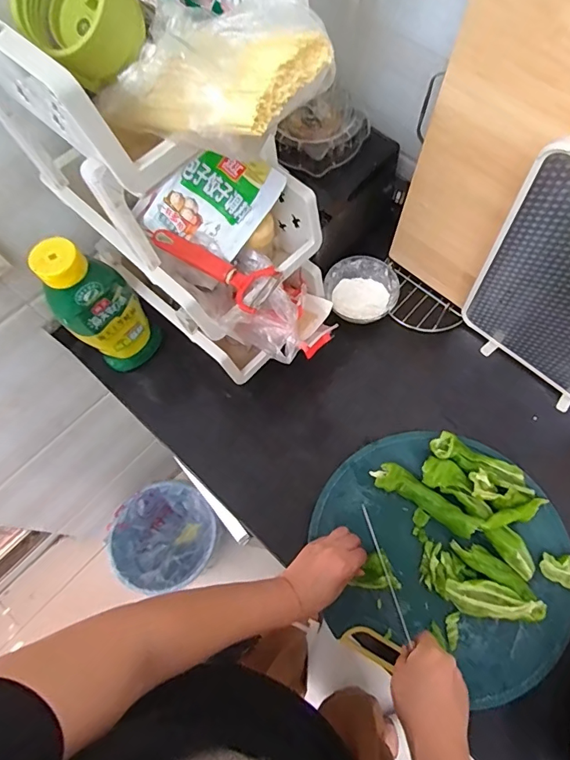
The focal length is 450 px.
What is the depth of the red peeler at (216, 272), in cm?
55.0
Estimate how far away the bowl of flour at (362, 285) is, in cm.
75.4
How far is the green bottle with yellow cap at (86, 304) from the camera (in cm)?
61.2
